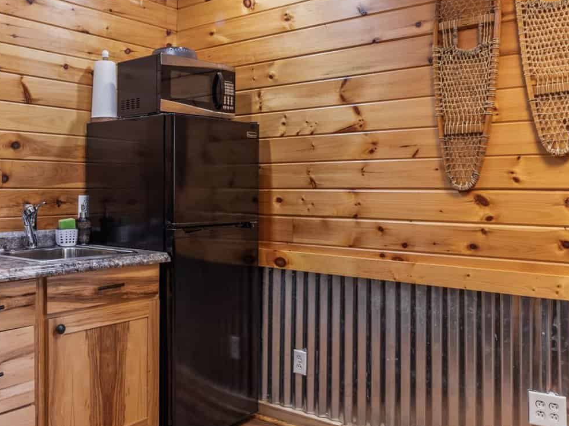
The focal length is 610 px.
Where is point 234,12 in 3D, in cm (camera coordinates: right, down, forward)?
(-28, -111, 337)

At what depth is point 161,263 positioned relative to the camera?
107 inches

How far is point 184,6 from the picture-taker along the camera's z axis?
3.59m

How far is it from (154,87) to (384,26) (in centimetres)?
110

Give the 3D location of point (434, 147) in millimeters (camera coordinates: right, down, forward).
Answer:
(640, -286, 2750)

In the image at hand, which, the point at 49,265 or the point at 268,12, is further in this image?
the point at 268,12

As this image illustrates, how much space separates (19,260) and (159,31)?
172cm

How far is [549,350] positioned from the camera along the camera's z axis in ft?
8.18

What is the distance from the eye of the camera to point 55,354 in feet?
7.41

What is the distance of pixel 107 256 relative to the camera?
253 cm

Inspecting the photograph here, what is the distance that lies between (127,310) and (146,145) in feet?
2.51

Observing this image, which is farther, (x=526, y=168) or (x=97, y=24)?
(x=97, y=24)

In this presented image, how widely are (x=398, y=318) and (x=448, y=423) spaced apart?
48 centimetres

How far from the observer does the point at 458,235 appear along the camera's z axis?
271 cm

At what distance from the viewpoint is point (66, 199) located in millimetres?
3023

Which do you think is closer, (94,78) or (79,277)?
(79,277)

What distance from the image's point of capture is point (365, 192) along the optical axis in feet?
9.66

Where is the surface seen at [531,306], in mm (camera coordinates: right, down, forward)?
(948, 364, 2529)

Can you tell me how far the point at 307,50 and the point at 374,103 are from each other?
0.48 metres

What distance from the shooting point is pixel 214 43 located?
346 cm

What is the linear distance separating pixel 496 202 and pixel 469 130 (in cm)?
32
